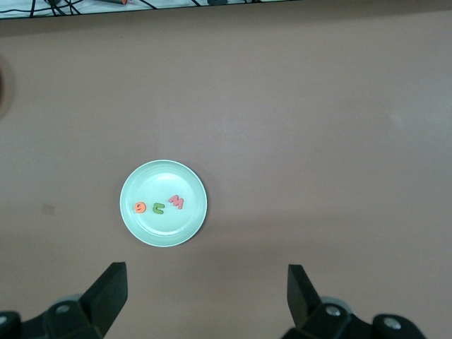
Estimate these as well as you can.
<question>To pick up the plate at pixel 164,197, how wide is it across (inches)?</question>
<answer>I'd estimate 7.9 inches.</answer>
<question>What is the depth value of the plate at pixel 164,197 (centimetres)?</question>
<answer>Looks like 64.0 centimetres.</answer>
